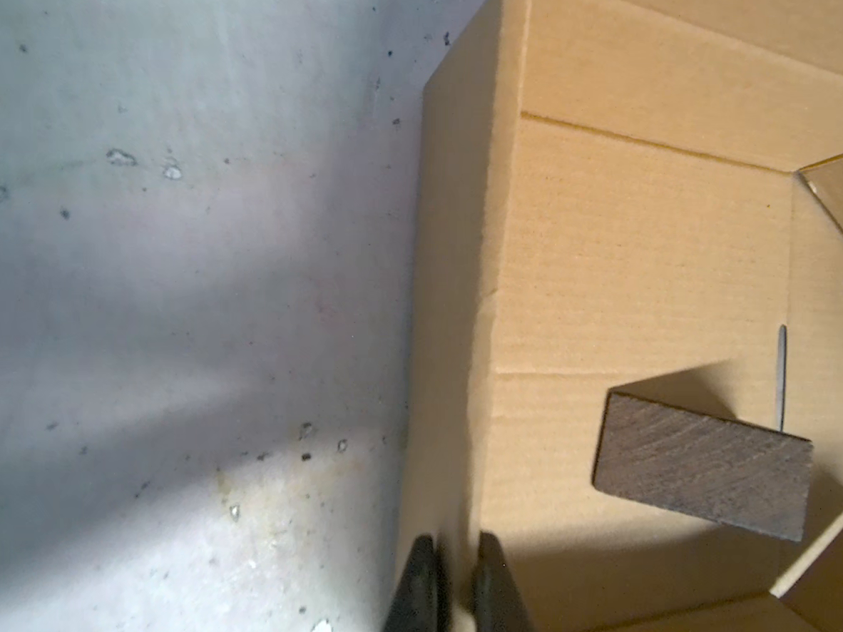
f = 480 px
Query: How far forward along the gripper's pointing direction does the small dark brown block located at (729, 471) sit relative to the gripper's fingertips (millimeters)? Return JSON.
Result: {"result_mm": 59}
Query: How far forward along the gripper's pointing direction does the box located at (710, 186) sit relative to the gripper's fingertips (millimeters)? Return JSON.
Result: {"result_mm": 115}
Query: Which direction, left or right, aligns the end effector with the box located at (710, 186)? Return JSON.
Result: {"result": "right"}
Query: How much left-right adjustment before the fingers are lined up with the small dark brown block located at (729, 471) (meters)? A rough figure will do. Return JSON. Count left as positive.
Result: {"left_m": -0.10}
